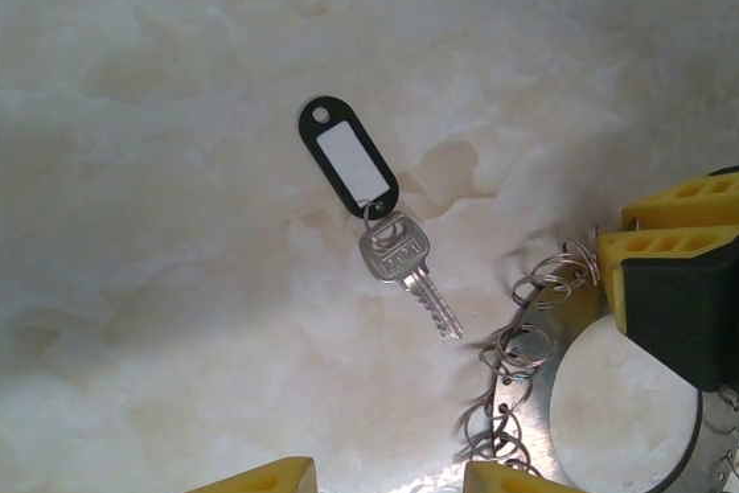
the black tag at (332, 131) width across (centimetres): 2.1
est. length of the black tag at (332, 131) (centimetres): 4.8
